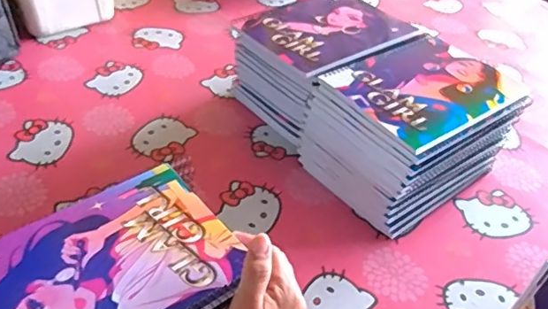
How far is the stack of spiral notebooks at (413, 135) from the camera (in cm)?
60.6
